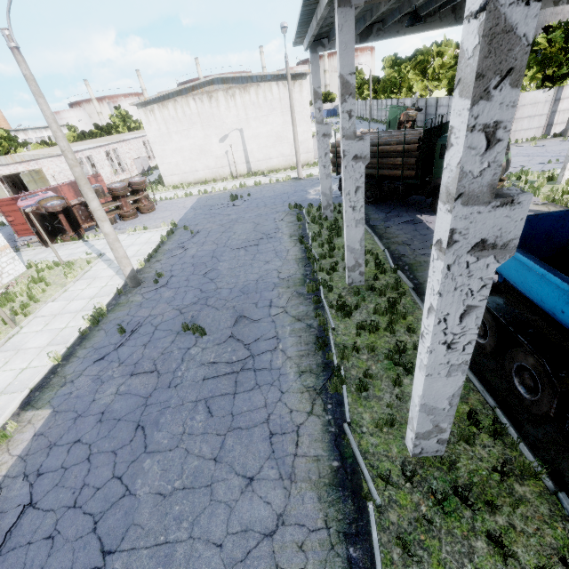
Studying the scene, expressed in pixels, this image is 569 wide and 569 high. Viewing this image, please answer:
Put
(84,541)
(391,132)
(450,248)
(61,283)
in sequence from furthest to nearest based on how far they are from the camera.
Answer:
(391,132) → (61,283) → (84,541) → (450,248)

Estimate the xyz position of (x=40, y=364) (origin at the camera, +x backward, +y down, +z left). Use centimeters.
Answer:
(-940, 263, 806)

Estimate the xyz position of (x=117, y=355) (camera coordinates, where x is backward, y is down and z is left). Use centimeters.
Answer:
(-919, 228, 538)

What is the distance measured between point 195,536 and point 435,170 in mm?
15720

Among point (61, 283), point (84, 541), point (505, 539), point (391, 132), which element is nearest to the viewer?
point (505, 539)

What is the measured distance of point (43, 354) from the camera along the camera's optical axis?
32.2ft

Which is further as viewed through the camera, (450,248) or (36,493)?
(36,493)

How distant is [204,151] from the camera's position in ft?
96.6

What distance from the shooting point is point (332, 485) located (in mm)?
5215

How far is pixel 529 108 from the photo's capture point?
23.9 metres

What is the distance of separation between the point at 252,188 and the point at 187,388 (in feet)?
69.3

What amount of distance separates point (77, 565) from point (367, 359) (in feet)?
22.6

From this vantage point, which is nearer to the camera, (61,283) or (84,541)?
(84,541)

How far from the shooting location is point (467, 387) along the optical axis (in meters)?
6.44

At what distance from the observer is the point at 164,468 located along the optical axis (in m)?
5.93

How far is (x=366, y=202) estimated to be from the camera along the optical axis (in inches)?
686

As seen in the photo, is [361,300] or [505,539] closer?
[505,539]

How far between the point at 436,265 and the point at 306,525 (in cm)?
474

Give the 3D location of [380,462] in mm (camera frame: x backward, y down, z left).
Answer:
(-5414, 3392, -1819)

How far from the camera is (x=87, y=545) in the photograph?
5.02 metres

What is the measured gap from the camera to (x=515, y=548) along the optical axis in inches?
165

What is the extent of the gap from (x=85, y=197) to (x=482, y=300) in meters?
12.8

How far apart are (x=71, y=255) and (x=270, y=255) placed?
13412 millimetres
